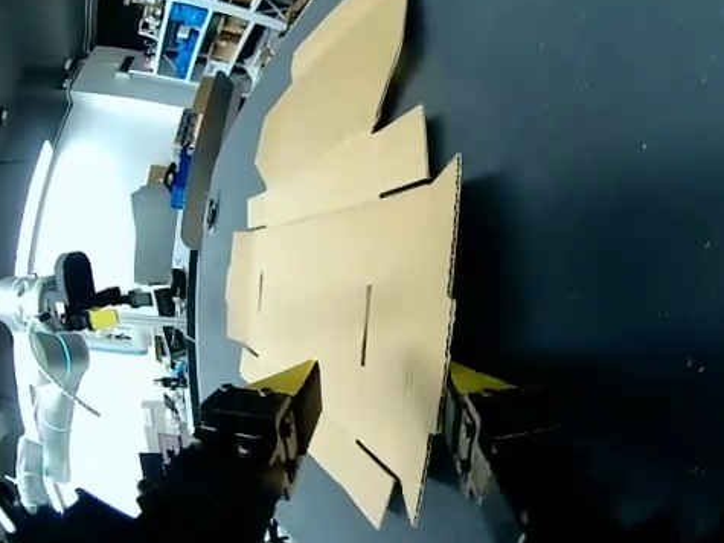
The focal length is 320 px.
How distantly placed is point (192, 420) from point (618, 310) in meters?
1.593

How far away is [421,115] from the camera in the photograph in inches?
5.65

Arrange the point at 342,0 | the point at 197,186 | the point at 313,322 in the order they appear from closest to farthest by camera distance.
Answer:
the point at 313,322
the point at 342,0
the point at 197,186

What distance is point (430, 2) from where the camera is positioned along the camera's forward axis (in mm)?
149

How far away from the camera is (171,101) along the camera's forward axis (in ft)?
9.033

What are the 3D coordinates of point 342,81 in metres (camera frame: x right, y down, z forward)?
(-0.017, -0.143, 0.214)

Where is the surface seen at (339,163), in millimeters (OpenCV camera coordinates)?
(-16, -72, 206)

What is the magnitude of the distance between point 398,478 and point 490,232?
0.127 metres

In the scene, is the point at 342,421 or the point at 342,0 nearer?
the point at 342,421

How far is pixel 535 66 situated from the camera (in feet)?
0.318

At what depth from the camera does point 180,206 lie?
84.93 inches

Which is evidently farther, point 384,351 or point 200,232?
point 200,232

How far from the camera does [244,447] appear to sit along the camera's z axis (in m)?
0.066

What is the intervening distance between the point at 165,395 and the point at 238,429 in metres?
2.538

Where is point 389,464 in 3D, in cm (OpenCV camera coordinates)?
(1.2, 9.6, 13.8)

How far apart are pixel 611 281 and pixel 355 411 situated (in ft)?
0.460

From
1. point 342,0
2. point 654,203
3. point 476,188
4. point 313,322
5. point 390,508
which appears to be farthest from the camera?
point 342,0

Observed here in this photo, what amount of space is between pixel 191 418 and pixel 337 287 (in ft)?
4.926

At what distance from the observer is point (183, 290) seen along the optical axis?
1.382 meters

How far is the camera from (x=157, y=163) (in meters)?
2.871

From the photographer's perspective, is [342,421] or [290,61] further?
[290,61]

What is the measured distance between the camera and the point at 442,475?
0.401 ft

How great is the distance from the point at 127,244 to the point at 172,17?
2.286 meters
